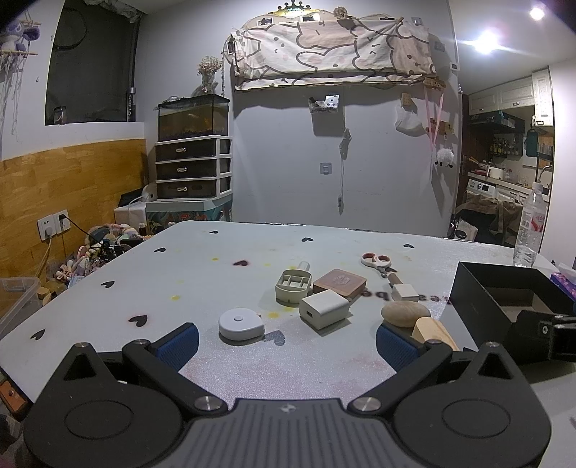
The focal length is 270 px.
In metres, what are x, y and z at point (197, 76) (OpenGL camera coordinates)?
(-0.469, 0.973, -1.097)

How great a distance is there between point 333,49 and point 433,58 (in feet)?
1.613

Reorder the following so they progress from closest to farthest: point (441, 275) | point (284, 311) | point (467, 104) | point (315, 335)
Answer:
point (315, 335), point (284, 311), point (441, 275), point (467, 104)

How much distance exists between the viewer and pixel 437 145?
103.6 centimetres

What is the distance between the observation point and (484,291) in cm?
27.9

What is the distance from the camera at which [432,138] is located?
1.032m

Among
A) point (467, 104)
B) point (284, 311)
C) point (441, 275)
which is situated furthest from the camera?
point (467, 104)

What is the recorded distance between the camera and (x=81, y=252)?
0.848 meters

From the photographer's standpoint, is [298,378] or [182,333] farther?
[298,378]

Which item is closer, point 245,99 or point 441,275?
point 441,275

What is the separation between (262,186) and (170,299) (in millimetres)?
1014

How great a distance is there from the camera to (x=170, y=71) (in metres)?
1.099

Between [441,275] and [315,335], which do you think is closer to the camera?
[315,335]

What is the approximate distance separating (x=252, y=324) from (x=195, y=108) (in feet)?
3.595

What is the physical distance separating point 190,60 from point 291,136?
2.391 ft

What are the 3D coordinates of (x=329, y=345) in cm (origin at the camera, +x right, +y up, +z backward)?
(5.1, -9.8, -30.9)

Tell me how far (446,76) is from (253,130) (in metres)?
1.012

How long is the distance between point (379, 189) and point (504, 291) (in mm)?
926

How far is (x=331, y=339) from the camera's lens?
0.318 metres

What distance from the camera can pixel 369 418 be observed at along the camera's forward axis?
0.181 ft

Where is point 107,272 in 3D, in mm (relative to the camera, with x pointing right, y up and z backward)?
(-376, -19, -469)

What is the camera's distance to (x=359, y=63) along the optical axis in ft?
3.062

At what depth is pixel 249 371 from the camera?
267 mm
